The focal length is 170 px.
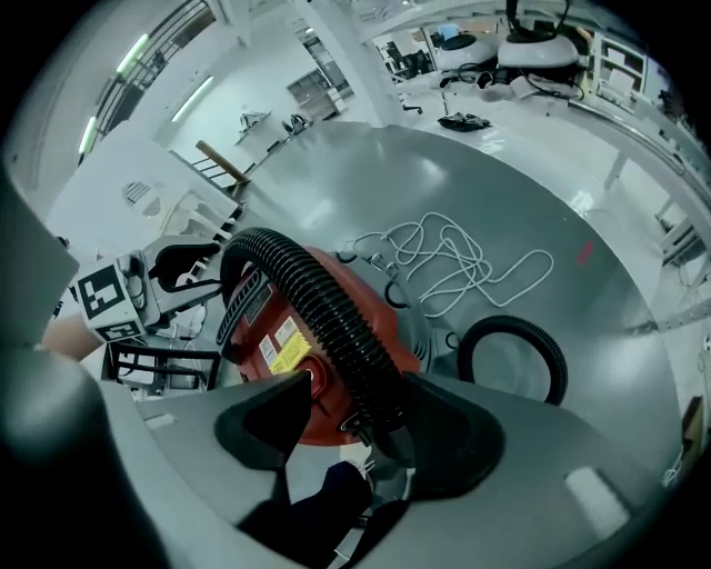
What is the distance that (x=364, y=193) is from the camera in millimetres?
841

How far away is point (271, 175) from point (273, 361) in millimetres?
2715

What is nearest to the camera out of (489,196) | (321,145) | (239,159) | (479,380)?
(479,380)

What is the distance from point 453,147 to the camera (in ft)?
2.210

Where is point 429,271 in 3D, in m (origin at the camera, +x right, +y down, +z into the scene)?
(0.250, -0.059, 0.544)

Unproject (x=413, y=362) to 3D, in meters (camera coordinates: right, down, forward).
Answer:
(0.063, 0.081, 0.170)

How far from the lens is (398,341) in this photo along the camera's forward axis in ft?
0.562

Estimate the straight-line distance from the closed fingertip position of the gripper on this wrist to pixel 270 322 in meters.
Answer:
0.119

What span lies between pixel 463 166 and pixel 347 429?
1005mm

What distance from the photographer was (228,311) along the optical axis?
16.1cm

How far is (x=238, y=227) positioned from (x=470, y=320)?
7.771ft

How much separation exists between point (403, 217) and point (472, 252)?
1.039 feet

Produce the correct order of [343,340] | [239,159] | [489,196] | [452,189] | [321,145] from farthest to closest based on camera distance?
[239,159] → [321,145] → [452,189] → [489,196] → [343,340]

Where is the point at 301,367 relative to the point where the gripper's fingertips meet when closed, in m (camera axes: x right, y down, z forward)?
(-0.044, 0.020, 0.038)

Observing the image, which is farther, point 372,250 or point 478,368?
point 372,250

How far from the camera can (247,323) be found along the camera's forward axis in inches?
7.85

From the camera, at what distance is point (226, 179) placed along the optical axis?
94.32 inches

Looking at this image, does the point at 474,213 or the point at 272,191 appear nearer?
the point at 474,213

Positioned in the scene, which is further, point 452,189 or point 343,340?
point 452,189

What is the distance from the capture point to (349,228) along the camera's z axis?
797 millimetres

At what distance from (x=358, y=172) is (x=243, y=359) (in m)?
1.144

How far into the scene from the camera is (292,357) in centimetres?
15.4

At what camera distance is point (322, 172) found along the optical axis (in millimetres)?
1191

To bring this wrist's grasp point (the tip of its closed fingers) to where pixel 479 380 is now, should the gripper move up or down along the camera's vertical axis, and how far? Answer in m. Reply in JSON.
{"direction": "down", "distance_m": 0.207}

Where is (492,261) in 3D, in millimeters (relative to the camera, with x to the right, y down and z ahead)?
(440, -88, 450)

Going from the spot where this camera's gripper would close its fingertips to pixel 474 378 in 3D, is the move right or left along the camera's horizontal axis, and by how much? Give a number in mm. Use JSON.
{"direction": "right", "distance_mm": 343}

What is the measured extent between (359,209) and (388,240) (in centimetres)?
28.4
